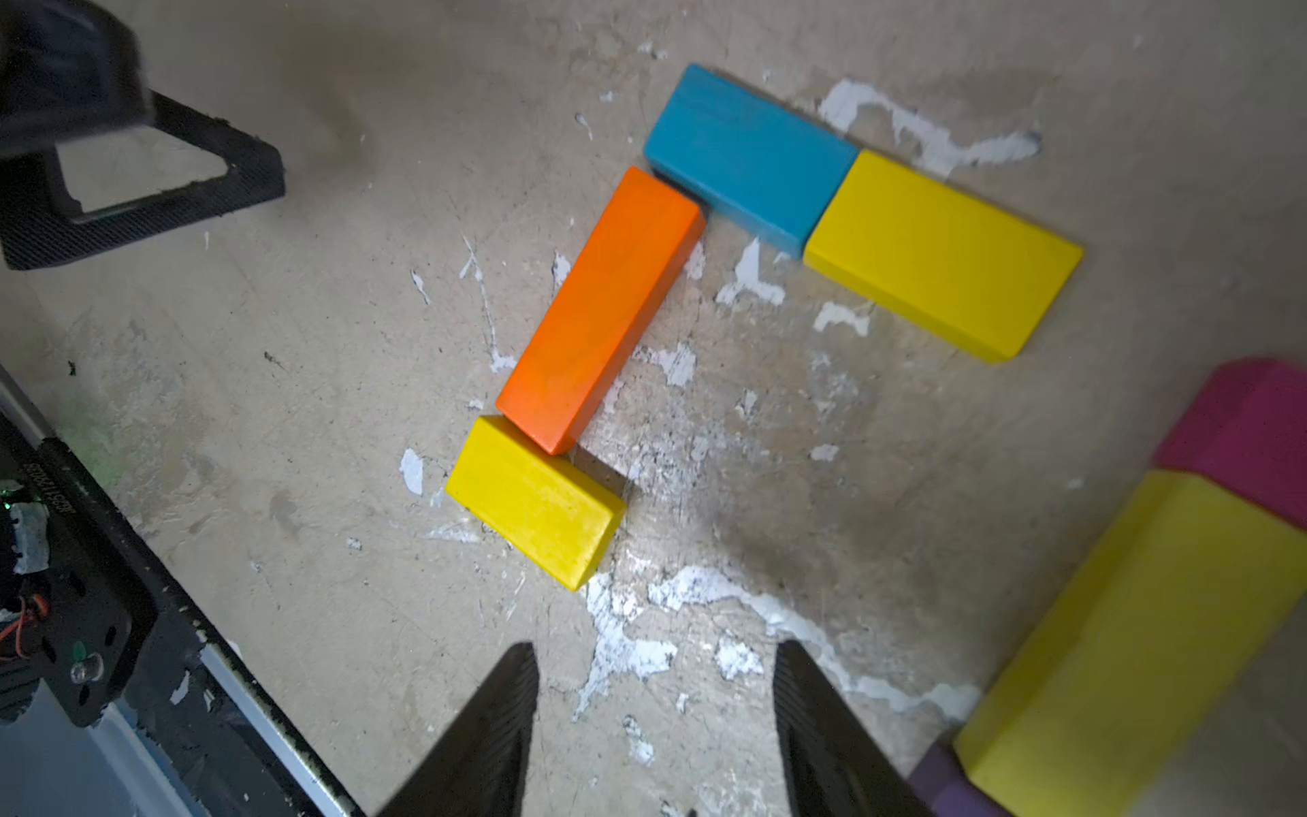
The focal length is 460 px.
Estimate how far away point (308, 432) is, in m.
0.206
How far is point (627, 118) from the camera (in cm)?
16.5
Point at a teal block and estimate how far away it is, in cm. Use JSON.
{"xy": [728, 146], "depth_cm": 14.0}
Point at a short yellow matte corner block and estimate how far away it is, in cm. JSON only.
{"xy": [555, 515], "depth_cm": 15.3}
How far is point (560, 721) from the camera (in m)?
0.169
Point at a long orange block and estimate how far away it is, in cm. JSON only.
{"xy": [651, 222], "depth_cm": 14.7}
